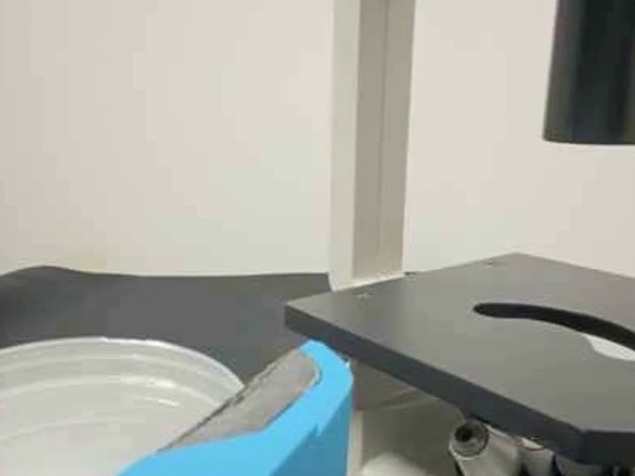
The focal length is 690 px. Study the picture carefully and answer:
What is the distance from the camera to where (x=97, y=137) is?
1111 millimetres

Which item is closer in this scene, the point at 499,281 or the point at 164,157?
the point at 499,281

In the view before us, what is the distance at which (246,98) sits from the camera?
1105mm

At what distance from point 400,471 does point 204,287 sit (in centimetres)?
77.0

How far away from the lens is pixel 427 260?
1.09 metres

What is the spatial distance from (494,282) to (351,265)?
0.08 m

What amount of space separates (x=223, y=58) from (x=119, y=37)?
0.16m

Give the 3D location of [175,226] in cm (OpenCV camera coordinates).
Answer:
(-23.3, -1.8, 114.8)

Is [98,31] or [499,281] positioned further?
[98,31]

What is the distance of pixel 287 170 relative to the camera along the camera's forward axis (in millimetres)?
1131

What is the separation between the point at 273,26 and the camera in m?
1.08

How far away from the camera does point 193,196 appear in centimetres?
113.8

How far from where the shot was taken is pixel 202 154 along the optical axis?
1123mm

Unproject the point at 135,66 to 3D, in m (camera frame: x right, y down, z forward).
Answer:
(-0.277, -0.259, 1.090)

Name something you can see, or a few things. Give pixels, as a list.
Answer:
- petri dish (42, 423)

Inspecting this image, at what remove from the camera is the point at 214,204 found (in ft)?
3.74

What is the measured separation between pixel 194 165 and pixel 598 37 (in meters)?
0.91

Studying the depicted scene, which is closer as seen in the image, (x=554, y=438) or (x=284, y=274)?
(x=554, y=438)
